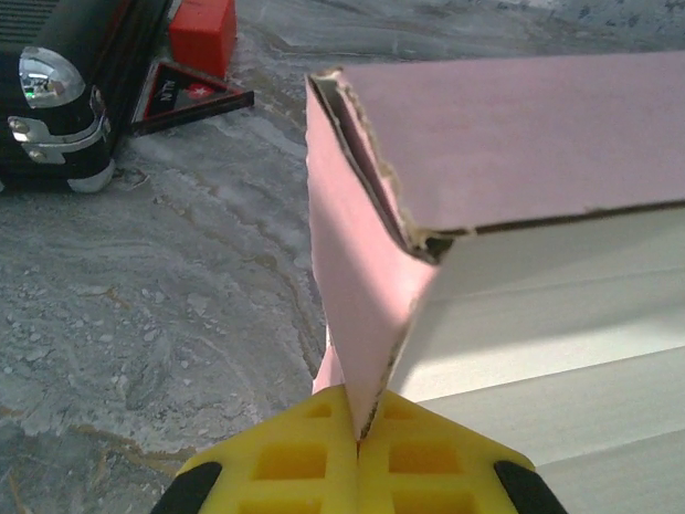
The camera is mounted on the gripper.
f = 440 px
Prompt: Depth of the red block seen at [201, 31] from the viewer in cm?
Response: 25.0 cm.

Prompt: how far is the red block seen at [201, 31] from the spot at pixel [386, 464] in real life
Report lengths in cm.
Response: 26.2 cm.

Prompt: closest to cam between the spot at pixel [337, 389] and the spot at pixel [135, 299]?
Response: The spot at pixel [337, 389].

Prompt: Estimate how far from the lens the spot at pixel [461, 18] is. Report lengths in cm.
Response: 37.5 cm.

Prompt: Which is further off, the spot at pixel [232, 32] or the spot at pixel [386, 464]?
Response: The spot at pixel [232, 32].

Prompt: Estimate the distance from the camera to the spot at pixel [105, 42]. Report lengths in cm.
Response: 18.7 cm.

